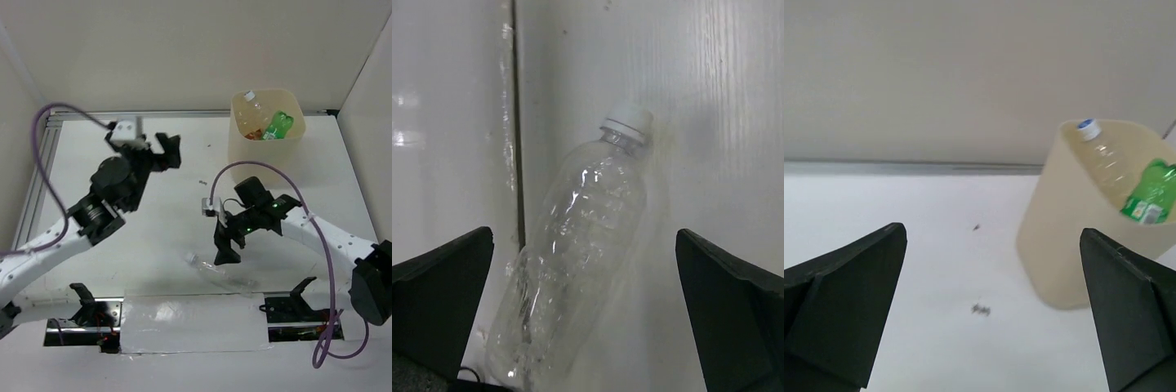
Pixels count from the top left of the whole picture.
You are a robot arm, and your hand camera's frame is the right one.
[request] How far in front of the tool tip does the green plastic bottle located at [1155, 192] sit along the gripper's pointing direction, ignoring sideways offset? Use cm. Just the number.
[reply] 20.6
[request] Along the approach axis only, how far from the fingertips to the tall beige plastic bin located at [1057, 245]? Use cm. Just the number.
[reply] 16.9
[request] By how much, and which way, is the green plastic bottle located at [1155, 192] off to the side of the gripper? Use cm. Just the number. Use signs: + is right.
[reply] 21.2
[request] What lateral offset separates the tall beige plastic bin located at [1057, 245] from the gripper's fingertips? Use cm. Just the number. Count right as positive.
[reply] 8.4
